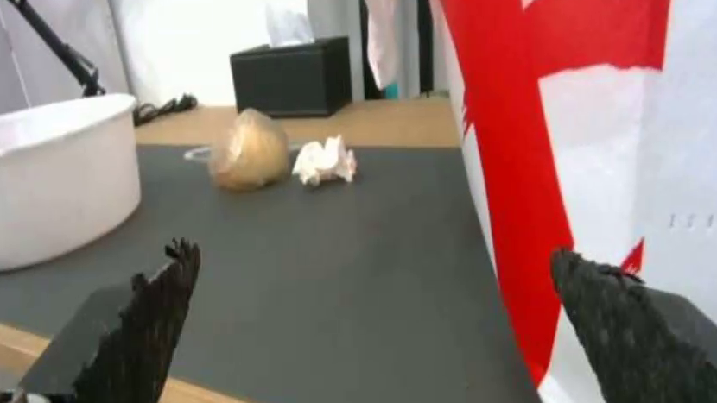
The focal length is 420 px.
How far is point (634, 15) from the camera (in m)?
0.125
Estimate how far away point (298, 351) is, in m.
0.275
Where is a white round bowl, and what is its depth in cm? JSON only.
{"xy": [27, 181], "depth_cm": 37.7}
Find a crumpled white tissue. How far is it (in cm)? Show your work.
Position in the image: (324, 160)
Edge pixels: (293, 165), (355, 157)
Apparent size = √((355 − 293)² + (165 − 157)²) = 63 px
Actual size ≈ 7.1 cm
Distance = focal length × actual size ÷ apparent size = 420 × 7.1 ÷ 63 = 47.3 cm
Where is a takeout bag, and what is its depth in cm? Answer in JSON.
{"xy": [615, 119], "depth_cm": 13.5}
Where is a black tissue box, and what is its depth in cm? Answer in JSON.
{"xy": [291, 78], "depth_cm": 76.9}
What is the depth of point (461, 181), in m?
0.460
